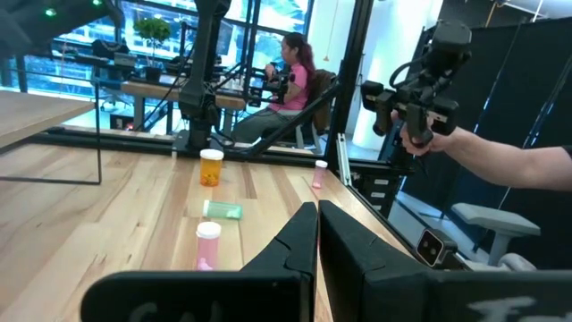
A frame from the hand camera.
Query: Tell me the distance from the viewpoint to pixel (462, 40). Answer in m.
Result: 0.428
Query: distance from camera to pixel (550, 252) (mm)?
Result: 1871
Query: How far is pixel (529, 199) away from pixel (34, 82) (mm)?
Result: 5233
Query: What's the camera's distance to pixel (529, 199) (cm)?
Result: 201.8
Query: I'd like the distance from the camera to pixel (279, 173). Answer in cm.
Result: 73.6
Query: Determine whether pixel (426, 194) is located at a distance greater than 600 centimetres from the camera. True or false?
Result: False.
